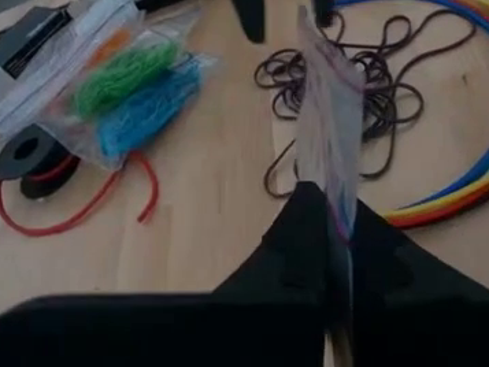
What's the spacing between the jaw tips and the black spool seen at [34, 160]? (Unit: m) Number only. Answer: 0.366
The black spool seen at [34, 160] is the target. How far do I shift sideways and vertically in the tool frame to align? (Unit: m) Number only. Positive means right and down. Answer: [-0.234, 0.109]
